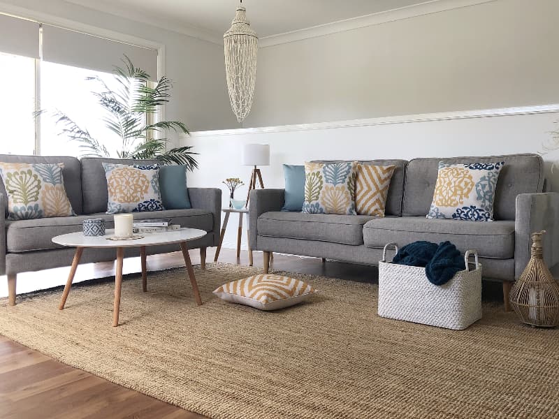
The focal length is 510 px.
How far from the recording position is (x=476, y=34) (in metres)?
5.32

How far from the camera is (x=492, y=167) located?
3.33 m

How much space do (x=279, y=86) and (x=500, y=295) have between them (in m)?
4.56

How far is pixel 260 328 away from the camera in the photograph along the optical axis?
8.32ft

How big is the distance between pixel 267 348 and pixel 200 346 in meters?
0.30

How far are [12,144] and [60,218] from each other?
81.0 inches

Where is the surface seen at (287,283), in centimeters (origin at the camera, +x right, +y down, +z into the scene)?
(5, 43, 293)

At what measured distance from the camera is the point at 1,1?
4.66 metres

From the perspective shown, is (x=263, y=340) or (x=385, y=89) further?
(x=385, y=89)

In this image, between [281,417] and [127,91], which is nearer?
[281,417]

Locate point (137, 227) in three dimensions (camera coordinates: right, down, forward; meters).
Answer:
(-0.88, 0.11, 3.13)

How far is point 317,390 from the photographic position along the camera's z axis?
1.78 metres

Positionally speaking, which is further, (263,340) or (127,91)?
(127,91)

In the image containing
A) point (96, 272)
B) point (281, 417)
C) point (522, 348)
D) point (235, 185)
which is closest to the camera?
point (281, 417)

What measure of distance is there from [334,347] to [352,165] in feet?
6.51

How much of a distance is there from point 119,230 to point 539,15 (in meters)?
4.50

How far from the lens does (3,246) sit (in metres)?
2.96

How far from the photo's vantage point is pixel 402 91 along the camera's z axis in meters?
5.89

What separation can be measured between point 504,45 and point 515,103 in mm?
607

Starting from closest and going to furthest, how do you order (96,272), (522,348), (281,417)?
1. (281,417)
2. (522,348)
3. (96,272)

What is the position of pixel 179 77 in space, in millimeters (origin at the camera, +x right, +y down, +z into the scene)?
(-1248, -1640, 6328)

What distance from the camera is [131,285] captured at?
3.53 meters

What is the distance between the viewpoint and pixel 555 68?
4879 mm
